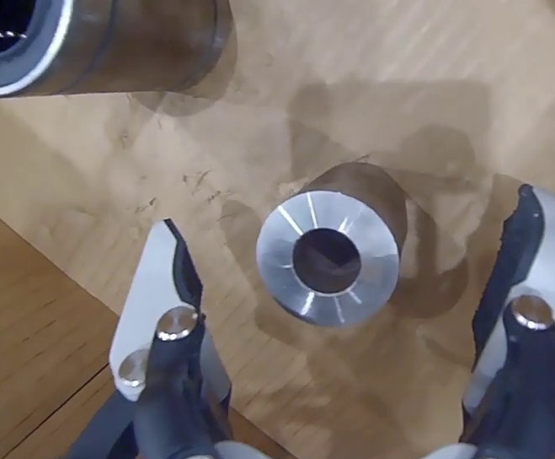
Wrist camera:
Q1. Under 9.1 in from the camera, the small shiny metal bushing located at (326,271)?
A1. Yes

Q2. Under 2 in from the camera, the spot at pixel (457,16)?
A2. No

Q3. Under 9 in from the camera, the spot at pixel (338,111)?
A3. Yes

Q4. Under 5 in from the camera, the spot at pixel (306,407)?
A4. No

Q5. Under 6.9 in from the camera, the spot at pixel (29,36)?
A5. Yes

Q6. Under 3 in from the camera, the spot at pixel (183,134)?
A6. No

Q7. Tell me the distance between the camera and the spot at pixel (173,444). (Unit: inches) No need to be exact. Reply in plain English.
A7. Estimated at 3 in.

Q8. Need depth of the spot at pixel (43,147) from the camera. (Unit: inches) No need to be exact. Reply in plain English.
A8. 7 in or so.

